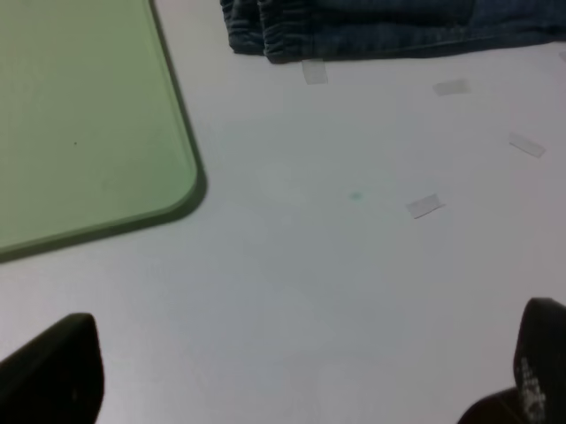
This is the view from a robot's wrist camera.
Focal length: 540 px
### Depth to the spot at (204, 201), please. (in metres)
Somewhere near 0.405 m.

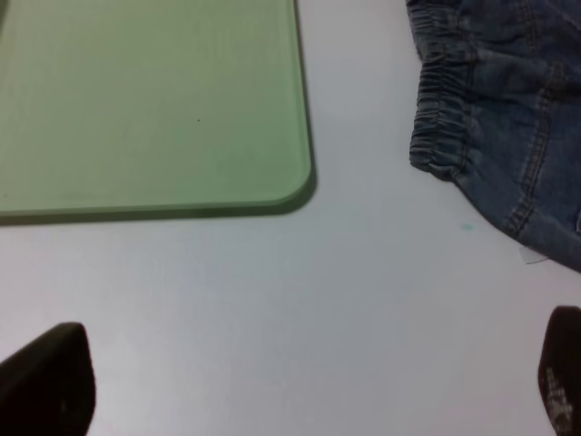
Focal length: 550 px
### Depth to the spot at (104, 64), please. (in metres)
Somewhere near 0.461 m.

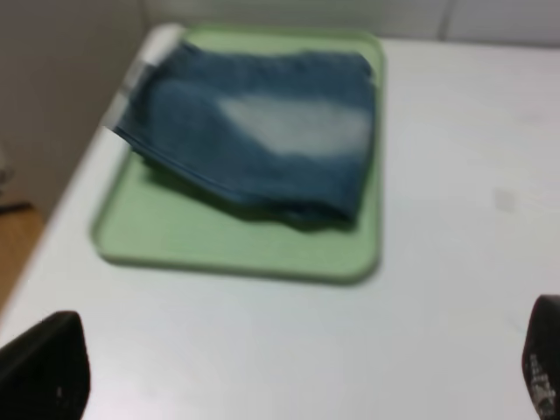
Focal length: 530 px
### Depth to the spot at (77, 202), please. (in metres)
Somewhere near 0.519 m.

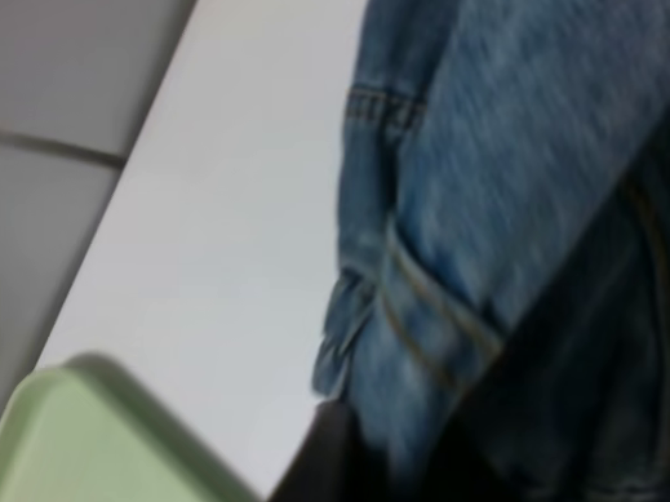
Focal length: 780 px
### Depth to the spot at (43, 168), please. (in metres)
Somewhere near 0.302 m.

